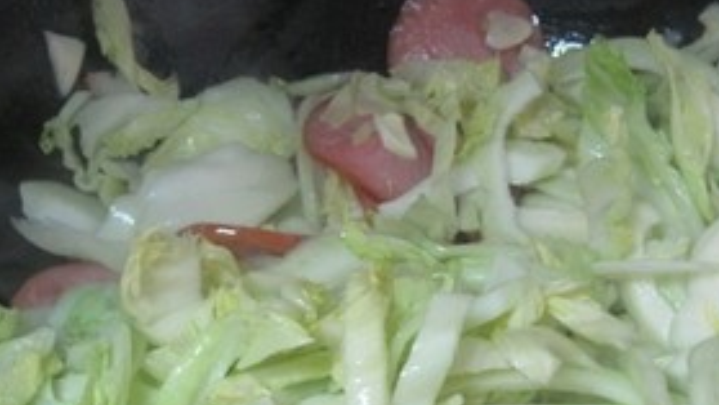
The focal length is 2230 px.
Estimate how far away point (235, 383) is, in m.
0.548
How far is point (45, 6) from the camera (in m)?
0.601
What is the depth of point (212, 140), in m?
0.617
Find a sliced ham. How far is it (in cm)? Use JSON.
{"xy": [465, 24], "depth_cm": 64.5}
